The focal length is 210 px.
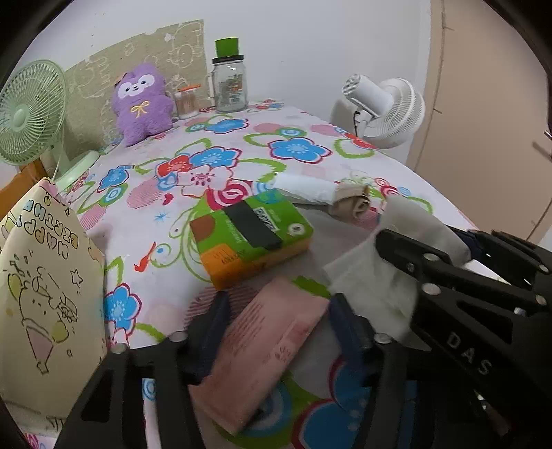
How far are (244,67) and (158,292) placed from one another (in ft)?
1.579

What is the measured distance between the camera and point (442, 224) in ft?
0.334

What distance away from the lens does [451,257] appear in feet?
0.301

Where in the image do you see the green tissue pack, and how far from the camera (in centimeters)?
(251, 235), 13.3 centimeters

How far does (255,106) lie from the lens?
0.444 metres

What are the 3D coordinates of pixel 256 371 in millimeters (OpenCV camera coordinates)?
(-11, 65, 92)

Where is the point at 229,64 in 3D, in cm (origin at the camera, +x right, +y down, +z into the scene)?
(-10.3, -38.1, 33.0)

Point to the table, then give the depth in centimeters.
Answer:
[241, 152], 26.0 centimeters

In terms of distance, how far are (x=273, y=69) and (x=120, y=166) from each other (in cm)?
51.0

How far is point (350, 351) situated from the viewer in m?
0.073

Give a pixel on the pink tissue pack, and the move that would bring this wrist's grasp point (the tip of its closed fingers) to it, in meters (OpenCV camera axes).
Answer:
[262, 349], offset (-0.008, 0.021, -0.032)

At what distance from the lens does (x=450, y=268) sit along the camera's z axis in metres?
0.067

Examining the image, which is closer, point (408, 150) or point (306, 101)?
point (306, 101)

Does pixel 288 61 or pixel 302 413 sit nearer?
pixel 302 413

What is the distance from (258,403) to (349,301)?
3.15 inches

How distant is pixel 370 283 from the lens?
12.1 centimetres

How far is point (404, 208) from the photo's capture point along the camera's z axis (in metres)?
0.121

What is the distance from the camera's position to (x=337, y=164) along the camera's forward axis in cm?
23.6

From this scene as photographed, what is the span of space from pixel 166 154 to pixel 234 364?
1.016ft

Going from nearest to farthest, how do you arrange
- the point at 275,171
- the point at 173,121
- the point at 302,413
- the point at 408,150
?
the point at 302,413 → the point at 275,171 → the point at 173,121 → the point at 408,150
